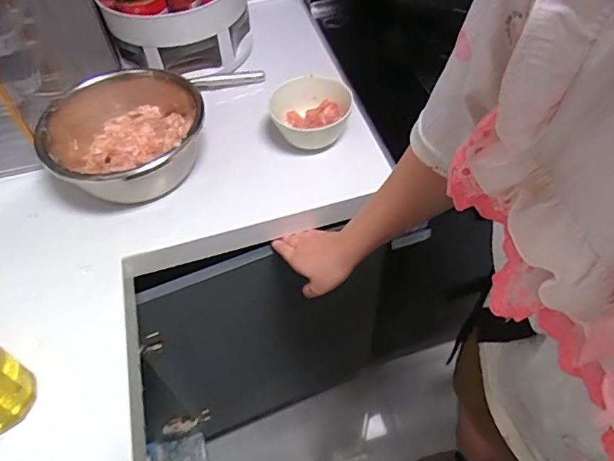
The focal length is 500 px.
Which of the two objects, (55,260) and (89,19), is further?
(89,19)

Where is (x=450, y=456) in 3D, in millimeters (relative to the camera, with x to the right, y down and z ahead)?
(337, 530, 1183)

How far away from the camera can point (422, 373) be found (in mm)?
1290

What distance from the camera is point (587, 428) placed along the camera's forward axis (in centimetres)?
36.5

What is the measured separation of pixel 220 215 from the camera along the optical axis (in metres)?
0.760

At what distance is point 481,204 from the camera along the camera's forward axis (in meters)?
0.308

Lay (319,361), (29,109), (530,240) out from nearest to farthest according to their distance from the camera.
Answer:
(530,240) < (29,109) < (319,361)

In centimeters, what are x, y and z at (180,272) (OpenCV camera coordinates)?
(-18.4, 6.0, 72.8)

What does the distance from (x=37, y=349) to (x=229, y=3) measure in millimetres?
590

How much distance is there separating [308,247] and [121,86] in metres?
0.400

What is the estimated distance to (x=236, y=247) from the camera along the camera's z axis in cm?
73.6

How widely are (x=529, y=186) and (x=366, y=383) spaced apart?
1.202 metres

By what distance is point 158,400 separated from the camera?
979mm

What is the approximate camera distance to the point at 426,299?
3.648 feet

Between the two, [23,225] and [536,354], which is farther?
[23,225]

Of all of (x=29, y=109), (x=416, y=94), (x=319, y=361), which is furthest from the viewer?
(x=319, y=361)

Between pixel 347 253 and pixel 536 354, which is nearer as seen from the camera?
pixel 536 354

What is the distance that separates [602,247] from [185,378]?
0.822 metres

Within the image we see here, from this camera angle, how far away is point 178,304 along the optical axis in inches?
29.14

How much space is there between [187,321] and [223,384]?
27.9 centimetres

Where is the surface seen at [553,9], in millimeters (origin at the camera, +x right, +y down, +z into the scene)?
(102, -91, 208)

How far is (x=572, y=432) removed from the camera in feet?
1.248

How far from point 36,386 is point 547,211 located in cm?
56.4
